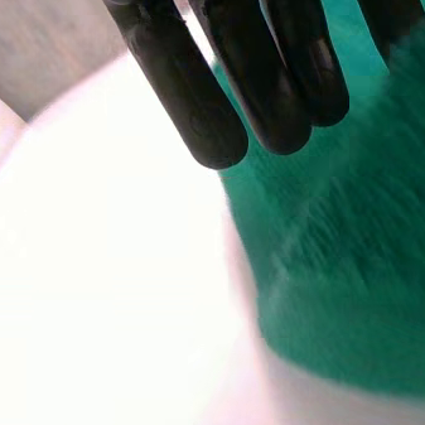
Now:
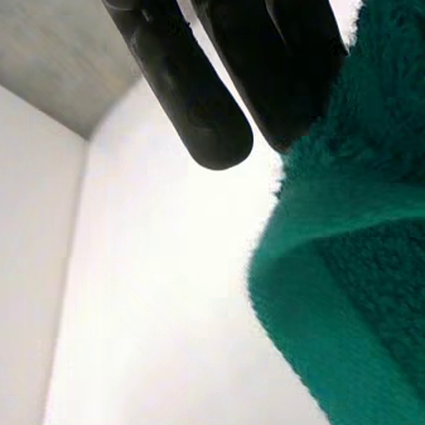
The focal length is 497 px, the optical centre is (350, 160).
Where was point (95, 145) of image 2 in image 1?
[32, 128]
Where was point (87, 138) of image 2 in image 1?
[27, 119]
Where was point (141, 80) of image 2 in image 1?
[102, 68]
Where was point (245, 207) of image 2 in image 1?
[170, 206]
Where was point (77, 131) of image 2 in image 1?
[16, 110]
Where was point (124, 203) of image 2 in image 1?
[39, 189]
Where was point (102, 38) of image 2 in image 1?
[68, 15]
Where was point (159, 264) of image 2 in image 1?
[52, 261]
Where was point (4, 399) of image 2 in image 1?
out of view
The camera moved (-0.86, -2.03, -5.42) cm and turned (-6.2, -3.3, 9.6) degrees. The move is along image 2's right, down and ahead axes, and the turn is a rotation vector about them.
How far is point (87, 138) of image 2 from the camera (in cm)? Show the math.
Match in image 1: (27, 119)
Lens distortion: too large to triangulate
Depth by eye ≈ 66.4 cm
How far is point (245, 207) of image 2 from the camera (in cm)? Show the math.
Match in image 1: (170, 206)
Lens distortion: small
With the camera's turn undone = (170, 206) rotated by (6.2, 3.3, -9.6) degrees = (208, 178)
Parallax in x = 208 − 245 = -37 px
Pixels from centre = 208 − 350 = -142 px
Depth = (focal length × move right − pixels from centre × move ahead) ÷ parallax = (497 × (-0.86) − (-142) × (-5.42)) ÷ (-37) = (-427.42 − 769.64) ÷ (-37) = -1197.06 ÷ (-37) = 32.4 cm
